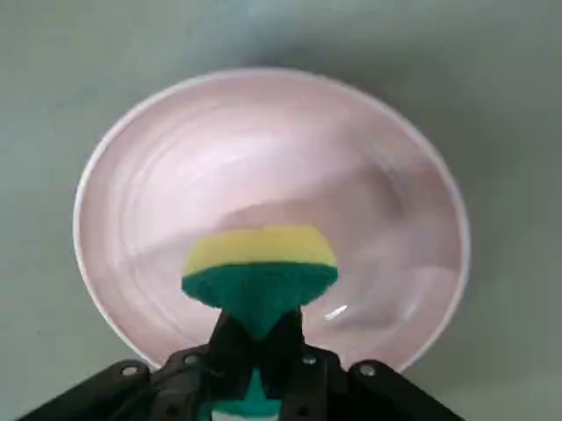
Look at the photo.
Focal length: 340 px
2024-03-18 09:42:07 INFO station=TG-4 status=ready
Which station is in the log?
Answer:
TG-4
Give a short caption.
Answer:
Gripper holding a sponge over a pink plate
What distance separates pixel (507, 269) from the sponge at (259, 272)? (Unit: centimetres) Round it.
Answer:
15 centimetres
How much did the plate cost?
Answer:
Can't tell from the photo.
What's the camera's distance to the sponge at (259, 272)? (Unit: centimetres) Round it.
Answer:
13 centimetres
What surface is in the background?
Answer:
It is a plain, smooth, grey-green surface.
